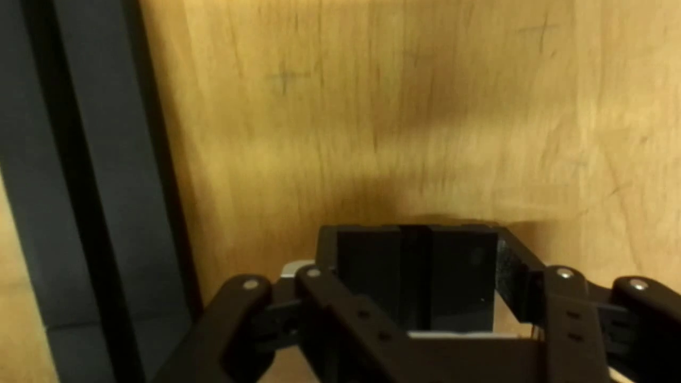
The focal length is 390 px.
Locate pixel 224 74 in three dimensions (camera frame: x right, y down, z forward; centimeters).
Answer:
(-4.9, -4.9, 16.1)

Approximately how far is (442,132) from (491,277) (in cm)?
6.2

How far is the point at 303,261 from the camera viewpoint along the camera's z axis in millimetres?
172

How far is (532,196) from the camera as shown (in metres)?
0.166

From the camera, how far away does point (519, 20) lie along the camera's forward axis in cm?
15.5

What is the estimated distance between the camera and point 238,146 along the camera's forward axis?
165 mm

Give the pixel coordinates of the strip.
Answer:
(91,212)

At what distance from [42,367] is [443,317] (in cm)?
18.7

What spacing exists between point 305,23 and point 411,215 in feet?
0.297

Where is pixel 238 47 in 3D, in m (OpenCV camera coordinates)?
(-0.042, -0.060, 0.159)

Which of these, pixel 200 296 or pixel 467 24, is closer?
pixel 467 24

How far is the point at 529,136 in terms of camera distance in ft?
0.530

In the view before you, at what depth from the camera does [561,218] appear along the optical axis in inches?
6.57

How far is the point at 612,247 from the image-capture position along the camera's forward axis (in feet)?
0.552

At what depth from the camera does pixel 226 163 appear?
167mm

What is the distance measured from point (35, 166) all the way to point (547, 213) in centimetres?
21.0
